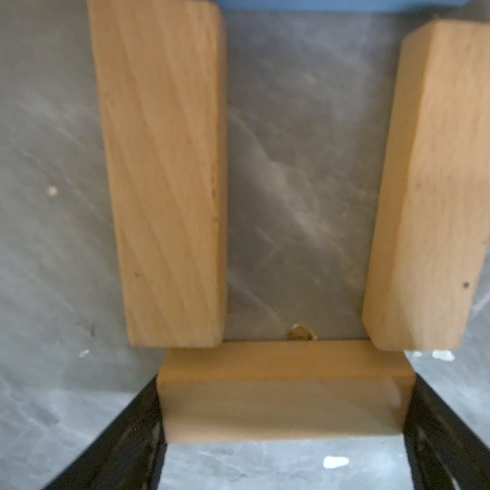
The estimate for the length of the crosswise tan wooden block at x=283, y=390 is 7 centimeters.
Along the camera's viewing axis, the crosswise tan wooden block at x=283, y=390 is 8 centimeters out.
